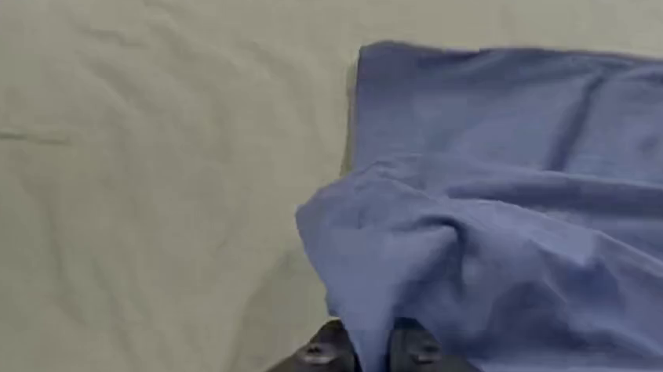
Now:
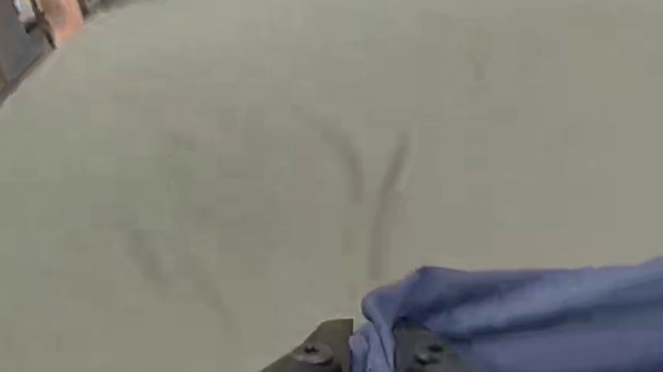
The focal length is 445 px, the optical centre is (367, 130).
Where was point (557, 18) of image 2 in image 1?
[610, 7]
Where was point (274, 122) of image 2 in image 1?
[247, 77]
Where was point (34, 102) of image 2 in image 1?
[1, 18]
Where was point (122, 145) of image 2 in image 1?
[69, 80]
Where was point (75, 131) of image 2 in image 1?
[27, 57]
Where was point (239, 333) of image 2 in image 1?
[142, 371]
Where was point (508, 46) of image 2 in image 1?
[552, 28]
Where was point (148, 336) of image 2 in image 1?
[35, 345]
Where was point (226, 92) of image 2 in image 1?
[201, 30]
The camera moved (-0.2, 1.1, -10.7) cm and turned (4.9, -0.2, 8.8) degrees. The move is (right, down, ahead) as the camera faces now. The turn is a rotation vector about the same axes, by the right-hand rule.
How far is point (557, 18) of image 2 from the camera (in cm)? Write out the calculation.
In image 1: (610, 7)
Lens distortion: too large to triangulate
Depth ≈ 58.5 cm
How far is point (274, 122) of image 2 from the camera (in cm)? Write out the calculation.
In image 1: (247, 77)
Lens distortion: small
Without the rotation = (247, 77) rotated by (-4.9, 0.2, -8.8) degrees = (245, 134)
Disparity in x = 245 − 274 = -29 px
Pixels from centre = 245 − 367 = -122 px
Depth = (focal length × move right − pixels from centre × move ahead) ÷ disparity = (445 × (-0.2) − (-122) × (-10.7)) ÷ (-29) = (-89 − 1305.4) ÷ (-29) = -1394.4 ÷ (-29) = 48.1 cm
